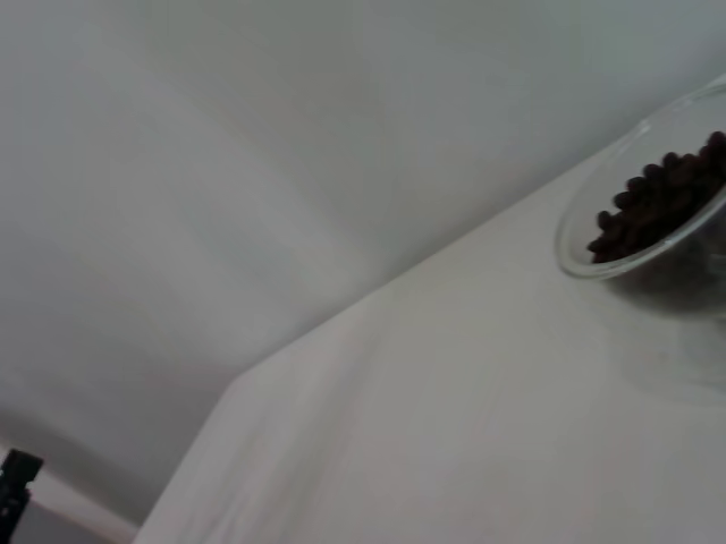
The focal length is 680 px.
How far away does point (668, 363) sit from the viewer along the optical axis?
0.292 m

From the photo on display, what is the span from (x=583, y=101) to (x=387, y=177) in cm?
17.3

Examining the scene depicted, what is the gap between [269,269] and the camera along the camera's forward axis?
0.720m

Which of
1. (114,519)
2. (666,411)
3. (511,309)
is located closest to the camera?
(666,411)

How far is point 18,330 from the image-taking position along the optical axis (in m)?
0.956

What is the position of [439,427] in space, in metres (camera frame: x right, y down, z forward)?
(0.041, 0.092, 0.411)

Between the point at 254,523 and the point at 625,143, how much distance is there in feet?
1.366

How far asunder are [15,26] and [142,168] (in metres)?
0.158

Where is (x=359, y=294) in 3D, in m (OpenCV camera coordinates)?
(-0.012, 0.021, 0.704)

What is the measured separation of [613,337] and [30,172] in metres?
0.625

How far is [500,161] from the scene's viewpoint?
21.35 inches

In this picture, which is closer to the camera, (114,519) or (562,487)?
(562,487)

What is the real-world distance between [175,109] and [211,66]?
0.213 ft

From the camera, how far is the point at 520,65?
482 mm

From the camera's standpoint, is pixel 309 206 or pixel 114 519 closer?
pixel 309 206

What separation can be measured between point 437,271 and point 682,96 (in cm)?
22.3

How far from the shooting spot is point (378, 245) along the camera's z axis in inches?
25.55

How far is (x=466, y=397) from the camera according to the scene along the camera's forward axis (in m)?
0.407

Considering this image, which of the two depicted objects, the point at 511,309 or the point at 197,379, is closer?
the point at 511,309

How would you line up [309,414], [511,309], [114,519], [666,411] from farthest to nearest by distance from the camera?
[114,519] > [309,414] > [511,309] > [666,411]

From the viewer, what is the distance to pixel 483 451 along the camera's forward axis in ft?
1.175

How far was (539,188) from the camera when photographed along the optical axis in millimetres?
516

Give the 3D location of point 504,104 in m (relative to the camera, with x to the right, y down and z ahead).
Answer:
(0.098, -0.124, 0.507)
